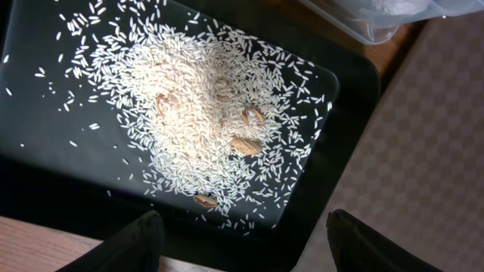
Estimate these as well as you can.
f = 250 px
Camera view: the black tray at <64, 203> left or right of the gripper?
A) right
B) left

B

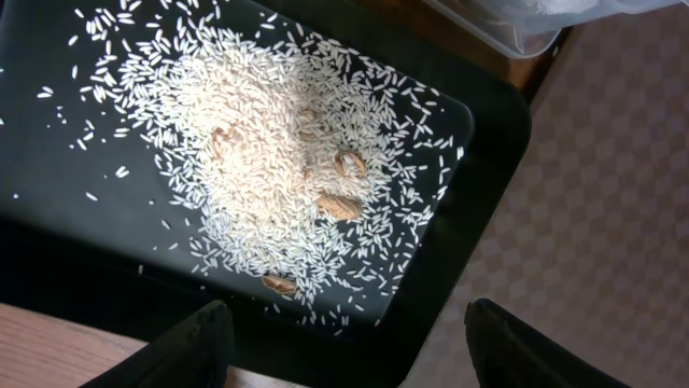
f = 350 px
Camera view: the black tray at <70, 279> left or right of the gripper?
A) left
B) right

A

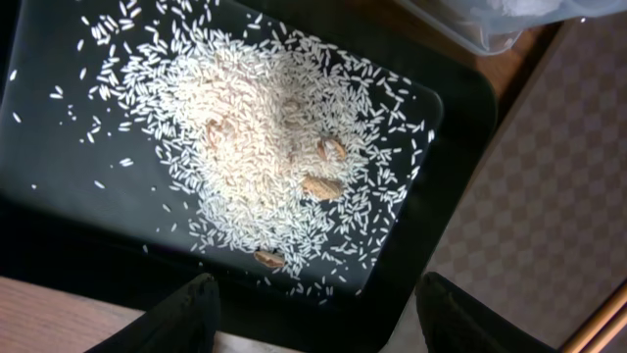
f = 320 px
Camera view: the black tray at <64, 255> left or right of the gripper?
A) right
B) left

B

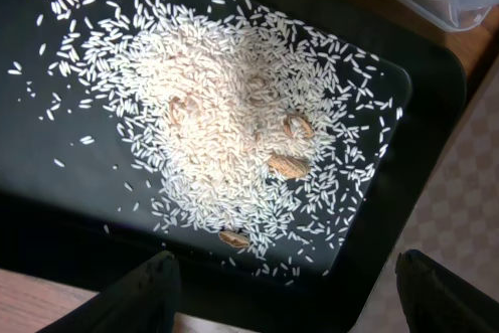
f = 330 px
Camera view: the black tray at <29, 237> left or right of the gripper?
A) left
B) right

A

